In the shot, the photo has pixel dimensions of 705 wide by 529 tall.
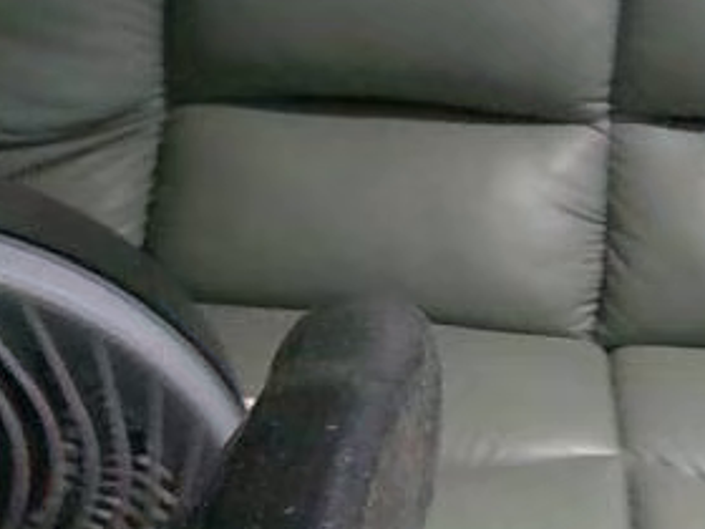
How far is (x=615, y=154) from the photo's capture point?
1140mm

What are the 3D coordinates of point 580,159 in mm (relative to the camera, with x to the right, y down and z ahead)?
(260, -120, 1140)

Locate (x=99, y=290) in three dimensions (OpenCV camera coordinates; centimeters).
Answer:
(-7.3, 0.8, 32.1)

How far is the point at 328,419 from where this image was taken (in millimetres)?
73

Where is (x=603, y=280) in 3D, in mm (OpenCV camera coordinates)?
(282, 18, 1124)

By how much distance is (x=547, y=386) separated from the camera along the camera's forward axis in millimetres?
980

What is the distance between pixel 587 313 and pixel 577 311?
0.013m

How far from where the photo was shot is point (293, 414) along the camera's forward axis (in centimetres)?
7.5

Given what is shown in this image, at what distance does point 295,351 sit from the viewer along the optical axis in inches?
3.40

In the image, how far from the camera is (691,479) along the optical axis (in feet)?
2.703

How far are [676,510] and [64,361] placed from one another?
59.7 centimetres

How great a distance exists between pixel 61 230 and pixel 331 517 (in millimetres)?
288

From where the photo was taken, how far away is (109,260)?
338 mm

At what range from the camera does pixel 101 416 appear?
1.063ft

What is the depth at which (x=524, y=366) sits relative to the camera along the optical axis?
1023mm
